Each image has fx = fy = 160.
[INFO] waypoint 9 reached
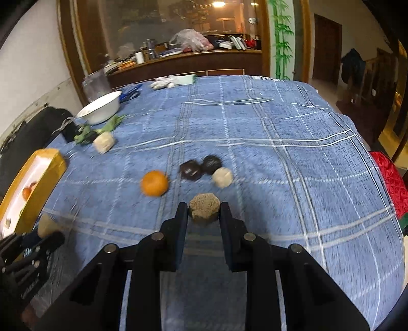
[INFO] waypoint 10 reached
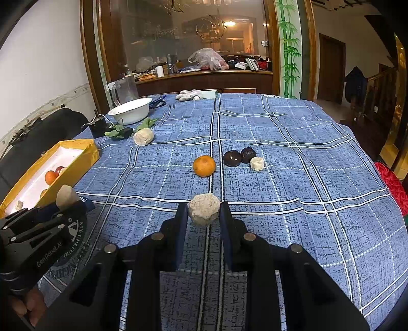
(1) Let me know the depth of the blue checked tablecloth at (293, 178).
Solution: I'd estimate 0.201 m.
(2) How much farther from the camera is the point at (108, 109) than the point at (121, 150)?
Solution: 0.982 m behind.
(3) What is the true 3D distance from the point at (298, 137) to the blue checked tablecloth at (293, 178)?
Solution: Roughly 0.142 m in a straight line.
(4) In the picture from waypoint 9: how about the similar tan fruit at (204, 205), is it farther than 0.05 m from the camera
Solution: Yes.
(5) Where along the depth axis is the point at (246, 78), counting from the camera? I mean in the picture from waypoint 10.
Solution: The camera is 0.780 m from the point at (246, 78).
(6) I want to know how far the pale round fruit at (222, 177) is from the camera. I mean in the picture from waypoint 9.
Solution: The pale round fruit at (222, 177) sits about 0.171 m away.
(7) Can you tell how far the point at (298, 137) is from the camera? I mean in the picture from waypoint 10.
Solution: 0.290 m from the camera.
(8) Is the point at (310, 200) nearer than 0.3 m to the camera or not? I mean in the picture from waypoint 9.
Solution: Yes.
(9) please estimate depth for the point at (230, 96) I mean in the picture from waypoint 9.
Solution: The point at (230, 96) sits about 0.353 m away.
